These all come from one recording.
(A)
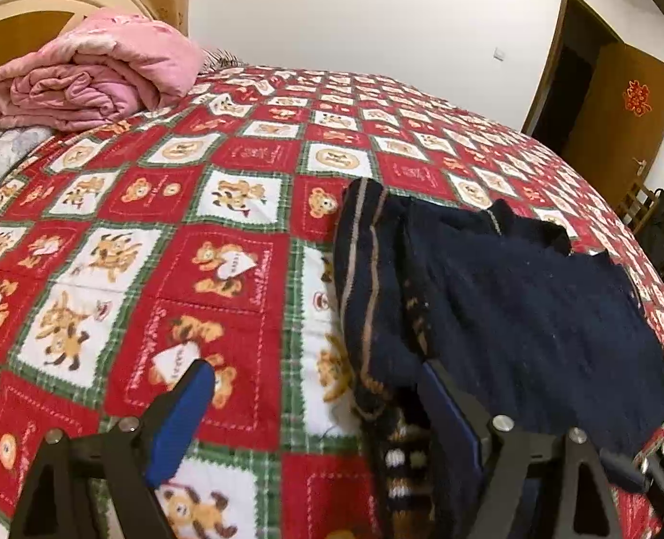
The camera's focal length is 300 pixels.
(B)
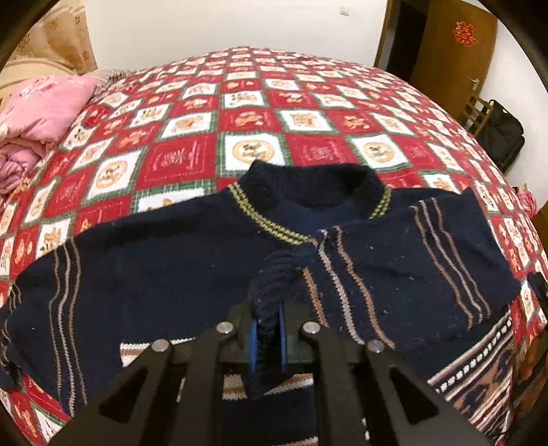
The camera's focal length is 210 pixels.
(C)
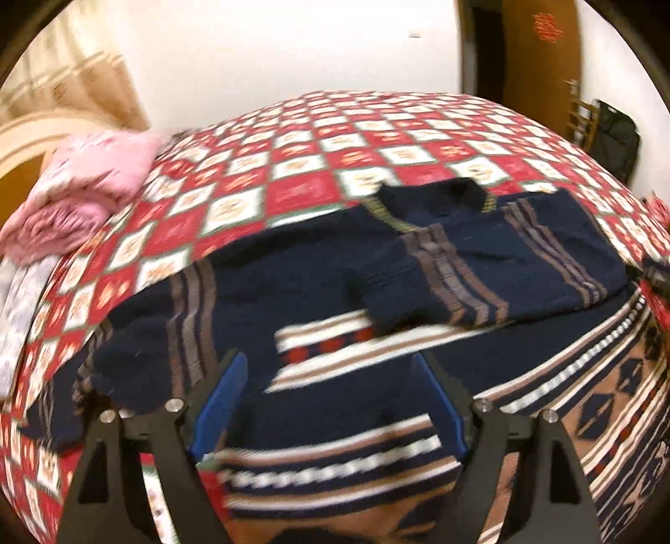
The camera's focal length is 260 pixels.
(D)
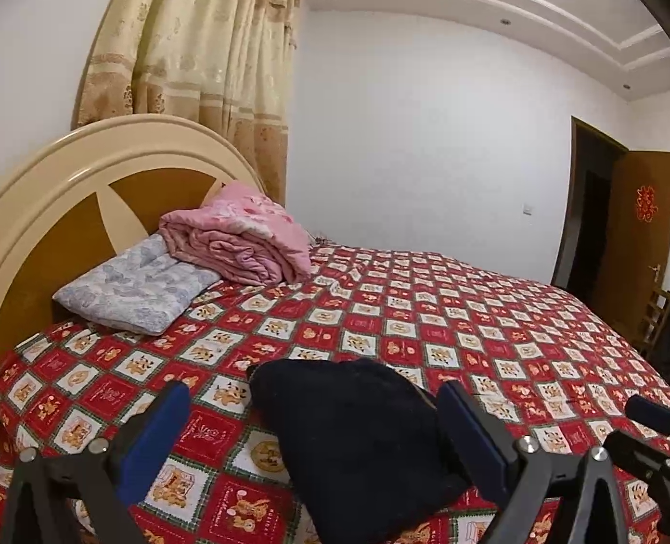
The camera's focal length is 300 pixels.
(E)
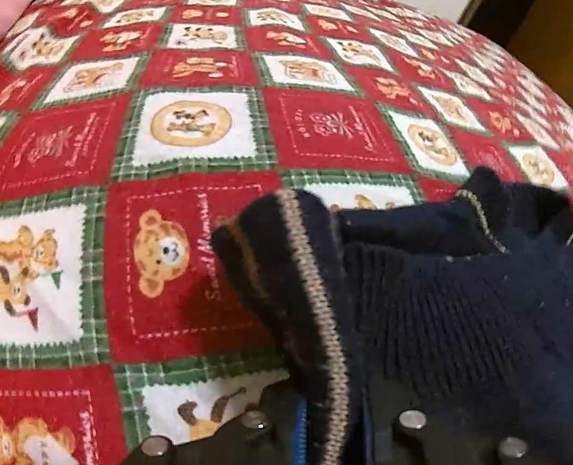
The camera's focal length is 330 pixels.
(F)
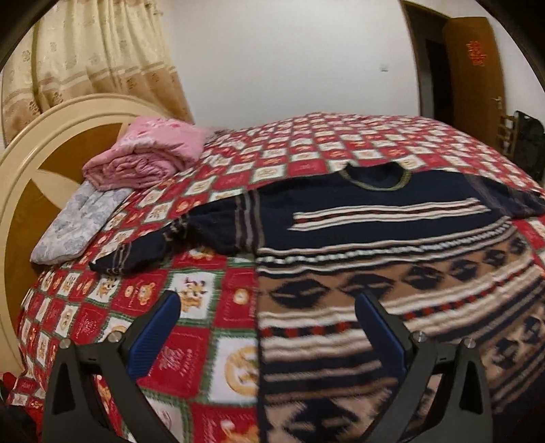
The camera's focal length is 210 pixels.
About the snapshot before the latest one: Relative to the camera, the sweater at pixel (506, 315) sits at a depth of 131 mm.
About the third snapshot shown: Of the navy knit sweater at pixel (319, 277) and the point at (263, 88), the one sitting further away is the point at (263, 88).
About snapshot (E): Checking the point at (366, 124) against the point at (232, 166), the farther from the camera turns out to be the point at (366, 124).
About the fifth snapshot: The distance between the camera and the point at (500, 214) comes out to 192 mm.
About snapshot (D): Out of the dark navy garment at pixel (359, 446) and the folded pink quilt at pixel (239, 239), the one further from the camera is the folded pink quilt.
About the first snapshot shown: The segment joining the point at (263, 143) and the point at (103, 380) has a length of 316 mm.
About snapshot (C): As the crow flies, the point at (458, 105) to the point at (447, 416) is 1071 mm.
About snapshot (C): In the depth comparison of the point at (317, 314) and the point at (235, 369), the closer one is the point at (235, 369).
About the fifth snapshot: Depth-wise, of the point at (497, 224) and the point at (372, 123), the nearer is the point at (497, 224).
